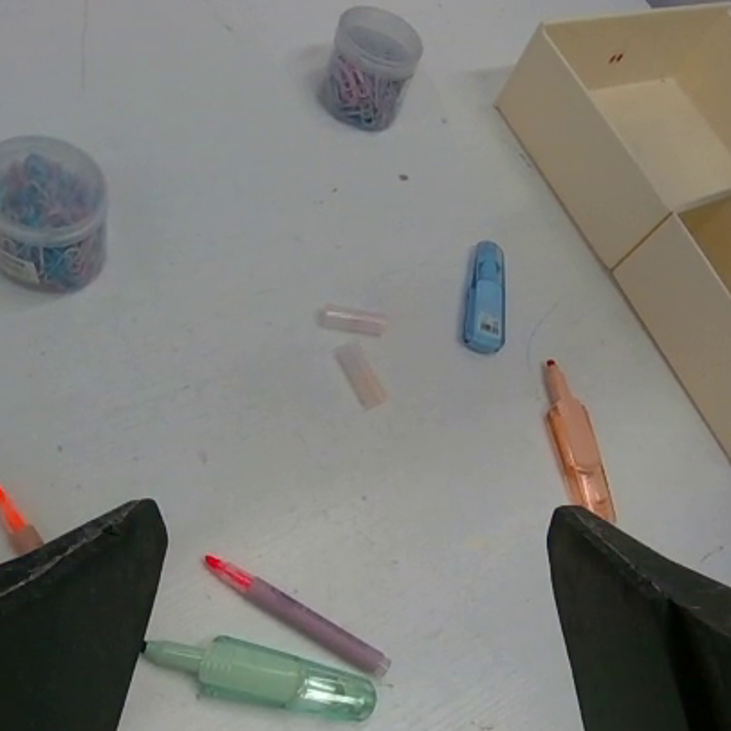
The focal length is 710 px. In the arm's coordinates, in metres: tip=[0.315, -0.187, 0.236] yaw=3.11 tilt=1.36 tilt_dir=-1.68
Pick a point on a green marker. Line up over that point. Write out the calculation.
Green marker: pixel (233, 668)
Going straight down, the gripper lands at: (216, 664)
Error right in the image ≈ 0.008 m
Error up in the image ≈ -0.002 m
Image right, in the arm's axes = (cos(yaw), sin(yaw)) = (cos(3.11), sin(3.11)) = (-1.000, 0.032)
Image up, in the arm's axes = (-sin(yaw), cos(yaw)) = (-0.032, -1.000)
Move = error right · image right + error up · image up = 0.008 · (-1.000, 0.032) + (-0.002) · (-0.032, -1.000) = (-0.008, 0.002) m
Goal = tip + move = (0.315, -0.187) + (-0.008, 0.002) = (0.307, -0.185) m
Distance to move = √((-0.008)² + 0.002²) = 0.008 m
Lined up before moving (within 0.02 m)? 0.008 < 0.02, so yes
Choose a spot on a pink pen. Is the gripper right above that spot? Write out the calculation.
Pink pen: pixel (273, 600)
Going straight down, the gripper lands at: (216, 664)
Error right in the image ≈ 0.025 m
Error up in the image ≈ 0.033 m
Image right, in the arm's axes = (cos(yaw), sin(yaw)) = (cos(3.11), sin(3.11)) = (-1.000, 0.032)
Image up, in the arm's axes = (-sin(yaw), cos(yaw)) = (-0.032, -1.000)
Move = error right · image right + error up · image up = 0.025 · (-1.000, 0.032) + 0.033 · (-0.032, -1.000) = (-0.026, -0.032) m
Goal = tip + move = (0.315, -0.187) + (-0.026, -0.032) = (0.289, -0.219) m
Distance to move = √((-0.026)² + (-0.032)²) = 0.041 m
Lined up (within 0.02 m)? 0.041 ≥ 0.02, so no
